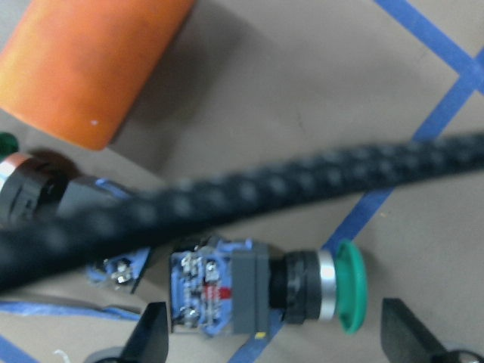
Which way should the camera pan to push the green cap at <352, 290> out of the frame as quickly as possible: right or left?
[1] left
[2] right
1
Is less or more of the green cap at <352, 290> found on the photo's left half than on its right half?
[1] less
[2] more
1
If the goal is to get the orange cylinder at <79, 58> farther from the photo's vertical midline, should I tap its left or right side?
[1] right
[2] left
1
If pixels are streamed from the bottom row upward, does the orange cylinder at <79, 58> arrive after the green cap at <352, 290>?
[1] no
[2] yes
2
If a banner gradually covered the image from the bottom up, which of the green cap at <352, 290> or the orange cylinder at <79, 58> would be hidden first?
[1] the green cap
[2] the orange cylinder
1
